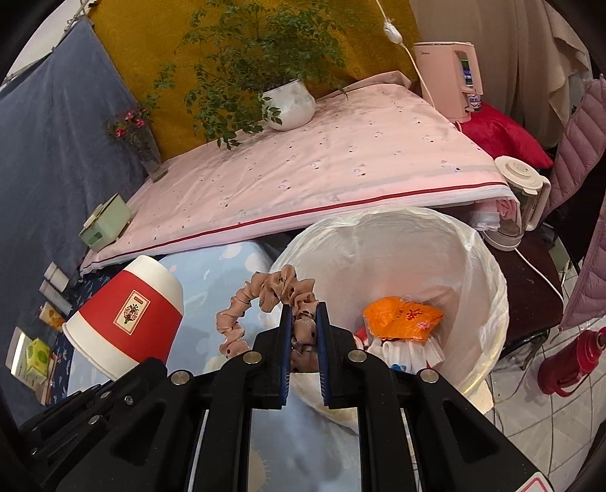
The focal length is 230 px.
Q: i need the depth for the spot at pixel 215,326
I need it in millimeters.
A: 276
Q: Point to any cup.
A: 125,314
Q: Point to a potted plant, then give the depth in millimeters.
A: 288,102, 544 mm
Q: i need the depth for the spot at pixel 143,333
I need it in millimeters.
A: 114
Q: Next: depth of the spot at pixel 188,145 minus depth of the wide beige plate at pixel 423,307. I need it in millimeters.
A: wide beige plate not found
